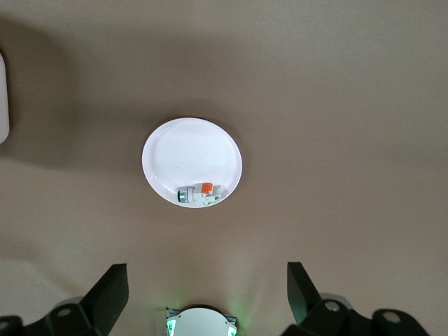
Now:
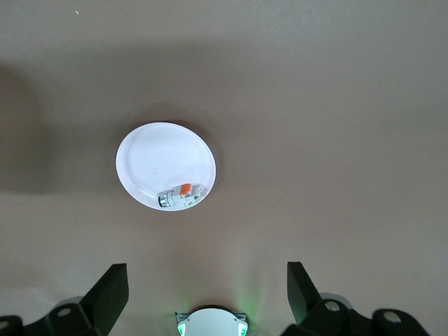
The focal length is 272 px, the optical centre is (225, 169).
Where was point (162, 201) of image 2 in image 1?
[181, 197]
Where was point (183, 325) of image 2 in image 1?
[173, 321]
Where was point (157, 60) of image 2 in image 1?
[206, 57]
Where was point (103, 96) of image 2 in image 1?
[144, 82]
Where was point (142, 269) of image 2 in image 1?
[143, 259]
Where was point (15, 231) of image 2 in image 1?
[22, 202]
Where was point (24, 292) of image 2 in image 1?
[17, 265]
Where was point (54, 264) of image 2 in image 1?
[54, 242]
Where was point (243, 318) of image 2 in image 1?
[233, 322]
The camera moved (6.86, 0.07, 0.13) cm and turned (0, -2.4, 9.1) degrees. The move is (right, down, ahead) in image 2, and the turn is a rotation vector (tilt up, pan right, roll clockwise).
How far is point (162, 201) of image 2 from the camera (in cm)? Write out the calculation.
Match in image 1: (181, 197)
Lens distortion: small
Corrected for the turn = (181, 197) rotated by (0, 2.4, -9.1) degrees = (198, 203)
Shift in x = 198 - 162 = 36 px
Pixels from centre = 198 - 225 = -27 px
Depth = (focal length · move right - pixels from centre · move ahead) / shift = (272 · 6.86 - (-27) · 0.13) / 36 = (1865.92 - (-3.51)) / 36 = 1869.43 / 36 = 51.9 cm
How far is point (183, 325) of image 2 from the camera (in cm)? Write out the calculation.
Match in image 1: (173, 321)
Lens distortion: small
Corrected for the turn = (173, 321) rotated by (0, 2.4, -9.1) degrees = (209, 326)
Shift in x = 209 - 183 = 26 px
Pixels from centre = 209 - 225 = -16 px
Depth = (focal length · move right - pixels from centre · move ahead) / shift = (272 · 6.86 - (-16) · 0.13) / 26 = (1865.92 - (-2.08)) / 26 = 1868 / 26 = 71.8 cm
